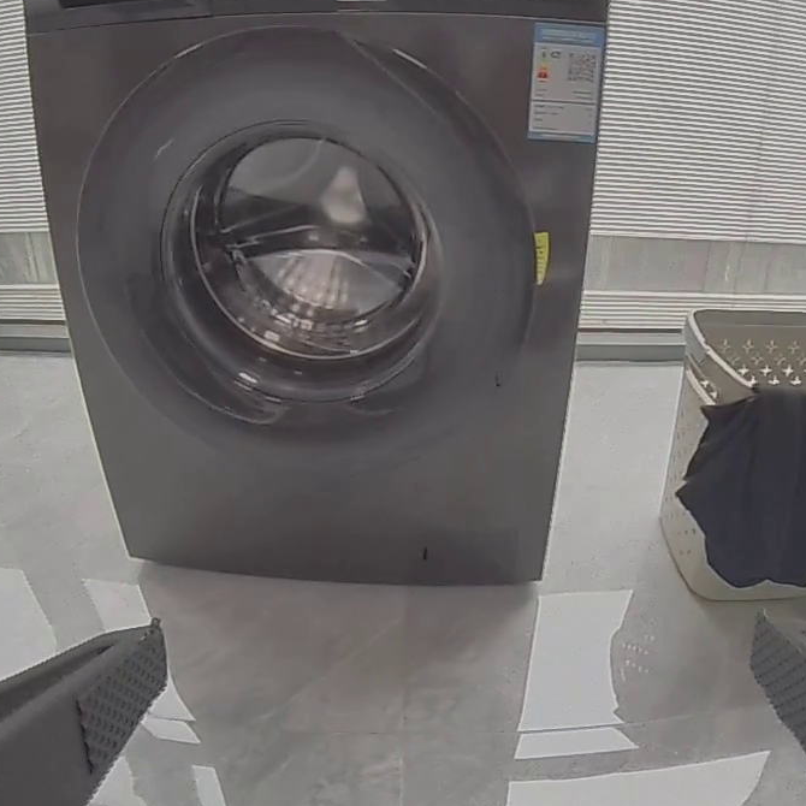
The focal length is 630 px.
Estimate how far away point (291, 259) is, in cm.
64.7
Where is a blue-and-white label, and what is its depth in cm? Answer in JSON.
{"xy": [570, 52], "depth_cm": 55.1}
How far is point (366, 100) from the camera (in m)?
0.57
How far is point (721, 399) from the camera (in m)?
0.71
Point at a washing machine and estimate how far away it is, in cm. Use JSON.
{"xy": [314, 110], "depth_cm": 57.5}
